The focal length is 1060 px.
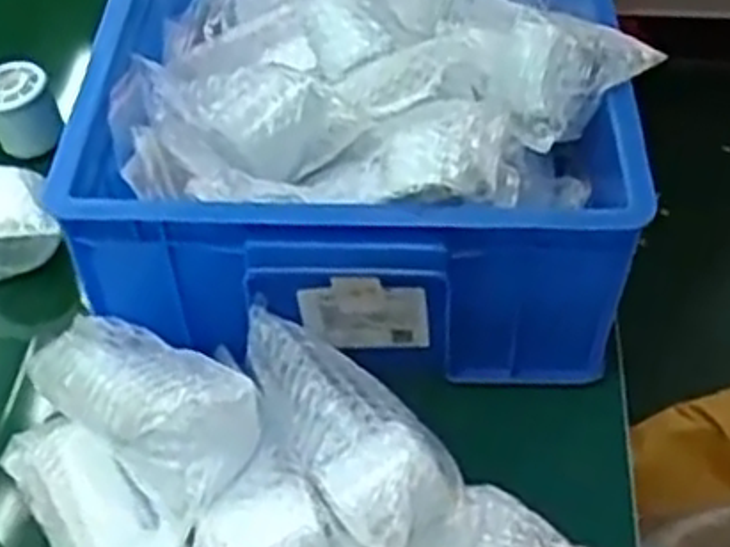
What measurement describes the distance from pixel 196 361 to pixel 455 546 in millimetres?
168

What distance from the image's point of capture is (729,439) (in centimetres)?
143.4

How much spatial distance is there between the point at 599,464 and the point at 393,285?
39.7 centimetres

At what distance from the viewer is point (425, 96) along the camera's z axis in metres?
0.623

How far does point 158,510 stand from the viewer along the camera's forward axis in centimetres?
58.5

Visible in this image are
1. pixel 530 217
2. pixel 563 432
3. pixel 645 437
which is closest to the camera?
pixel 530 217

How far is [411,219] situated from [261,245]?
8.6cm

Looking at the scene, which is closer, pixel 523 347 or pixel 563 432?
pixel 523 347

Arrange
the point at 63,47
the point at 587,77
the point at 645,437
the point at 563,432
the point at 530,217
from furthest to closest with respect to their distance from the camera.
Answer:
the point at 645,437, the point at 63,47, the point at 563,432, the point at 587,77, the point at 530,217

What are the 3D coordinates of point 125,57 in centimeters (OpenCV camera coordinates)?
(-16.0, -14.4, 70.4)

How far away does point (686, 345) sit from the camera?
199.5 centimetres

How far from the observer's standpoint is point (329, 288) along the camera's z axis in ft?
2.119

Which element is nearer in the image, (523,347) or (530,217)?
(530,217)

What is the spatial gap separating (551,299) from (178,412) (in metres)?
0.235

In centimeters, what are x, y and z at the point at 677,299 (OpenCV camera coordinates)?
(57.6, 4.7, 195.6)

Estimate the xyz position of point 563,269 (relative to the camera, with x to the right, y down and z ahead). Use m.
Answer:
(0.116, -0.003, 0.617)

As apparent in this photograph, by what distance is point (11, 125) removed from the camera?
2.748ft

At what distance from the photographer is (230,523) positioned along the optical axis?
53.9 centimetres

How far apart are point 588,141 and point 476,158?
14.6 cm

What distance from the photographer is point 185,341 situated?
0.677 m

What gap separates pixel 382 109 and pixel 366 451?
0.687 feet

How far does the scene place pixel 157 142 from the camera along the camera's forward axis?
2.272 ft

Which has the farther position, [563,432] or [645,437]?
[645,437]
